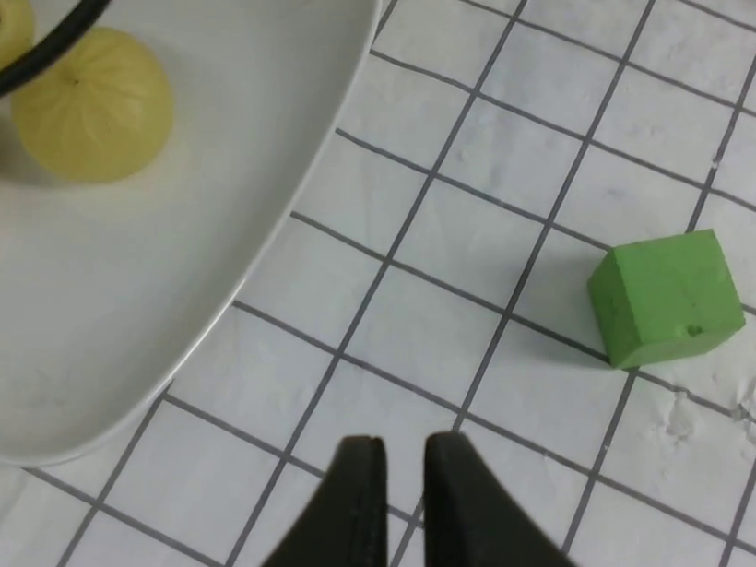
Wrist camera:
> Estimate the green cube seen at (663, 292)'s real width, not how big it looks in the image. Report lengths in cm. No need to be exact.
5
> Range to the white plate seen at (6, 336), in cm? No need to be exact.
29
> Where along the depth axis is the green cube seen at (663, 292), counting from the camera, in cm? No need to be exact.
27
